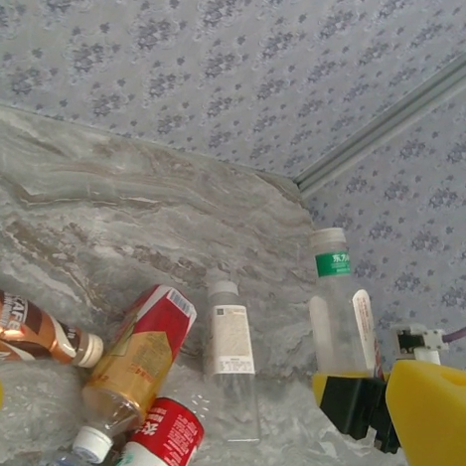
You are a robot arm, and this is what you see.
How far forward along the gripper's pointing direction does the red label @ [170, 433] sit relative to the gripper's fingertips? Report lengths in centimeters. 17.4 cm forward.
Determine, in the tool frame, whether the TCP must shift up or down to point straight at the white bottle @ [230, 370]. Shift down.
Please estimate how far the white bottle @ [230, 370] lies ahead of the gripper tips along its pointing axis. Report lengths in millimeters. 257 mm or so.
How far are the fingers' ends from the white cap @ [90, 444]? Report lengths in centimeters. Around 28.3 cm to the white cap @ [90, 444].
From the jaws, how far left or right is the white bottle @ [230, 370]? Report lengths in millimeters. Looks like 43 mm to the right.
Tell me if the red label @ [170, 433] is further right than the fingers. no
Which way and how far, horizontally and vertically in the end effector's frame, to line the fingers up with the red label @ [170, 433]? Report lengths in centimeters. Move the gripper 1.9 cm to the left and 24.6 cm down.
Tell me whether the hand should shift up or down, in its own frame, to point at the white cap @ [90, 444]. It's down.
